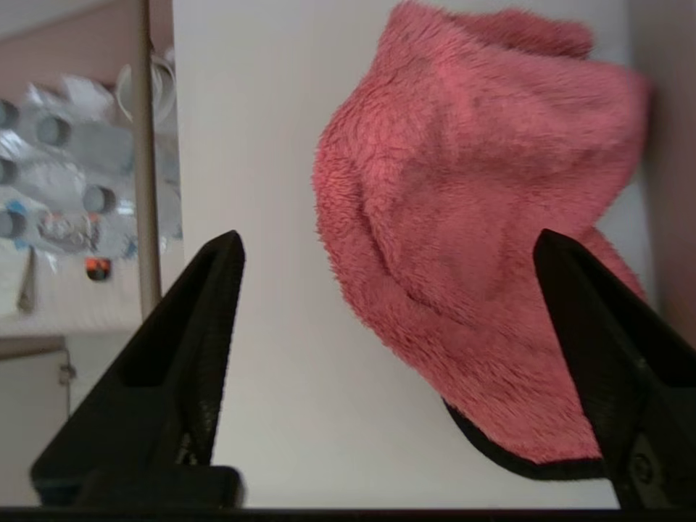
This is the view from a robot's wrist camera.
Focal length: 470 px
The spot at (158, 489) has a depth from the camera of 56 millimeters.
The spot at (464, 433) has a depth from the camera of 195 millimeters.
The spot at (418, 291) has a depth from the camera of 133 millimeters.
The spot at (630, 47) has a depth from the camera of 170 millimeters.
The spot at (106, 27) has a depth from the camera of 598 millimeters.
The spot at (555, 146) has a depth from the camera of 136 millimeters.
